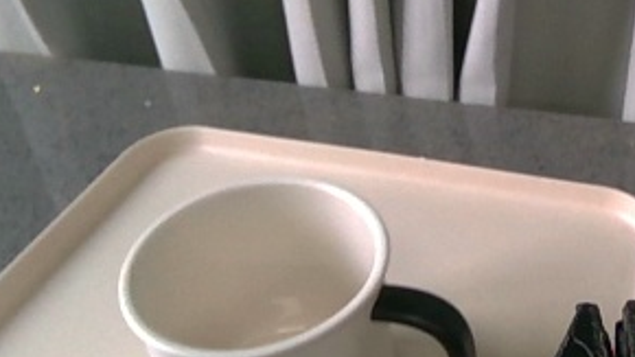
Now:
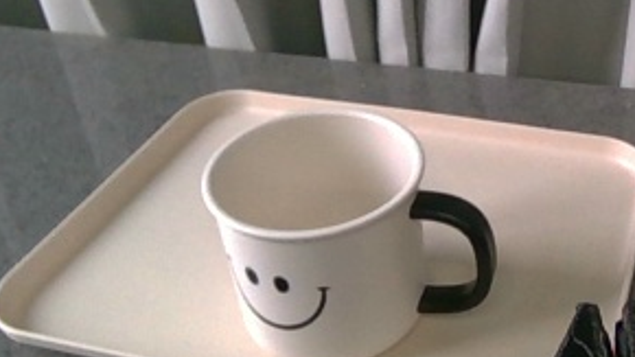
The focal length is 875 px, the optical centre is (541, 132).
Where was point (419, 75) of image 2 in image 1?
[397, 105]
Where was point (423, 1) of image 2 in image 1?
[401, 23]
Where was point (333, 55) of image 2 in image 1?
[302, 81]
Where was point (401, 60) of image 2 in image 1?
[378, 87]
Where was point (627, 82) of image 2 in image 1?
[630, 115]
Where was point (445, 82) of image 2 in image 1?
[426, 114]
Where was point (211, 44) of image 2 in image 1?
[167, 67]
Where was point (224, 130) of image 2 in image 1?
[172, 180]
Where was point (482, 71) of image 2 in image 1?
[468, 100]
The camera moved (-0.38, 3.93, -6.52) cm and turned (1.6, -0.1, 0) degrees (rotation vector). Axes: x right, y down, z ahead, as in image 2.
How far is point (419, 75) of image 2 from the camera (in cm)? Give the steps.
Match in image 1: (397, 105)
Lens distortion: small
Corrected for the turn = (397, 105) rotated by (-1.6, 0.1, 0) degrees = (399, 129)
Disparity in y = 129 - 75 = 54 px
Pixels from centre = 129 - 132 = -3 px
Depth = (focal length · move down - pixels from centre · move ahead) / disparity = (875 · 3.93 - (-3) · (-6.52)) / 54 = (3438.75 - 19.56) / 54 = 3419.19 / 54 = 63.3 cm
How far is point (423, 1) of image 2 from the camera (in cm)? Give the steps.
Match in image 1: (401, 23)
Lens distortion: small
Corrected for the turn = (401, 23) rotated by (-1.6, 0.1, 0) degrees = (403, 48)
Disparity in y = 48 - 1 = 47 px
Pixels from centre = 48 - 132 = -84 px
Depth = (focal length · move down - pixels from centre · move ahead) / disparity = (875 · 3.93 - (-84) · (-6.52)) / 47 = (3438.75 - 547.68) / 47 = 2891.07 / 47 = 61.5 cm
